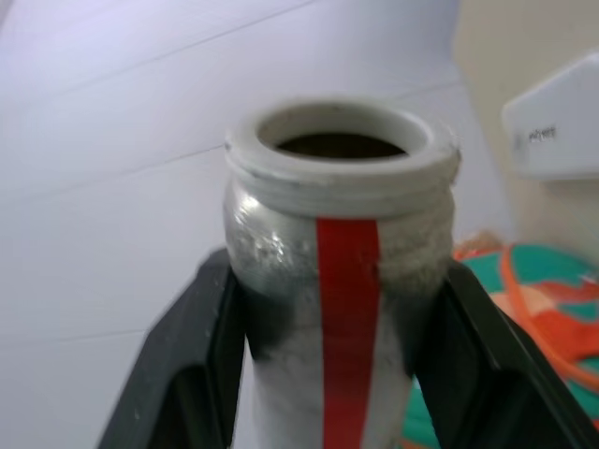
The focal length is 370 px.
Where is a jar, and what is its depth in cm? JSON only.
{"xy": [338, 220], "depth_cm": 5.8}
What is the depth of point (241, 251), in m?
0.065
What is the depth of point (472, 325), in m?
0.062
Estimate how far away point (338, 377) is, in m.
0.071
